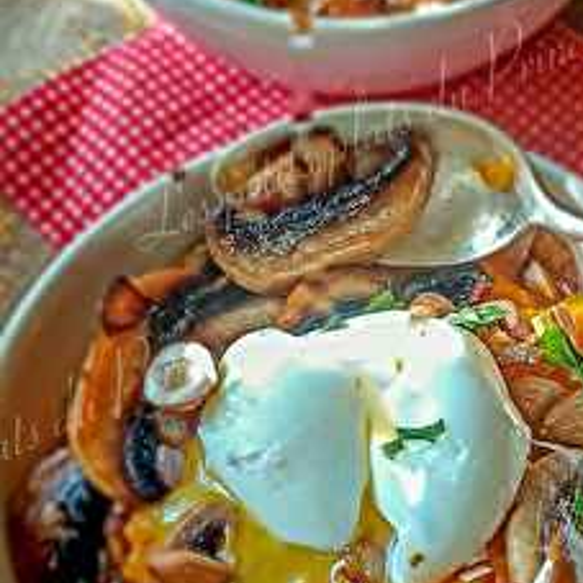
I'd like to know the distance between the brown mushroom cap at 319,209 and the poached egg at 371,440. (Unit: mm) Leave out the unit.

82

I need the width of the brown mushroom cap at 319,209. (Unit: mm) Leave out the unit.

29

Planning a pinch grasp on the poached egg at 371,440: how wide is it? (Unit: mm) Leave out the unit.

62

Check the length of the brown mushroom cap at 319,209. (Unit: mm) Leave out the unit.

52

